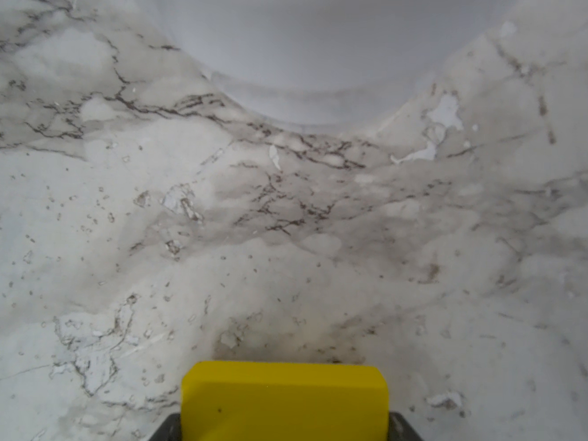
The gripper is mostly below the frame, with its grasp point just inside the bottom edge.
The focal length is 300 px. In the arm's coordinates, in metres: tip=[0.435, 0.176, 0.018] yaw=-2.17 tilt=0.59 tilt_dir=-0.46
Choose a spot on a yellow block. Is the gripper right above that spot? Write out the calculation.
Yellow block: pixel (284, 423)
Going straight down, the gripper lands at: (278, 433)
Offset right in the image ≈ 0.002 m
Offset up in the image ≈ 0.005 m
Image right, in the arm's axes = (cos(yaw), sin(yaw)) = (cos(-2.17), sin(-2.17)) = (-0.564, -0.826)
Image up, in the arm's axes = (-sin(yaw), cos(yaw)) = (0.826, -0.564)
Move = offset right * image right + offset up * image up = 0.002 * (-0.564, -0.826) + 0.005 * (0.826, -0.564) = (0.003, -0.004) m
New position = tip + move = (0.435, 0.176) + (0.003, -0.004) = (0.438, 0.172) m
Distance to move = sqrt(0.003^2 + (-0.004)^2) = 0.005 m
Lined up (within 0.02 m)? 0.005 < 0.02, so yes
